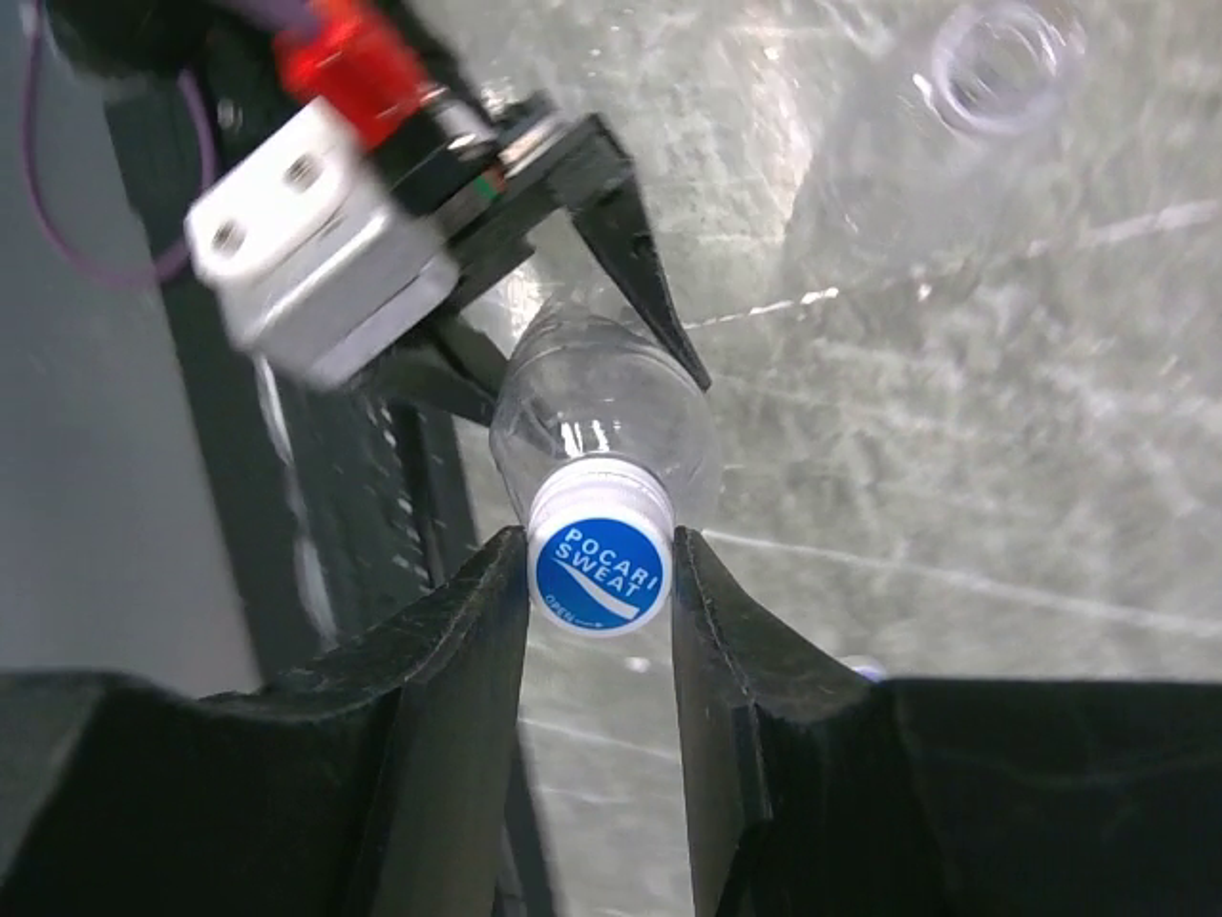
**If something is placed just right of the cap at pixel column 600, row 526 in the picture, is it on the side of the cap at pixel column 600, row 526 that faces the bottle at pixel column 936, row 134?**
yes

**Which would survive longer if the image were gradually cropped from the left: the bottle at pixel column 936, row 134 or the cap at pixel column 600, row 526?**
the bottle

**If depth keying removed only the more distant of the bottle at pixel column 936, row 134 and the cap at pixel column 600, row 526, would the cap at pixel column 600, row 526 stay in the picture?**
yes

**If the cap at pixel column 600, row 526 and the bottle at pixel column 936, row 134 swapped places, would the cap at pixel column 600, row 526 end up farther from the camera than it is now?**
yes

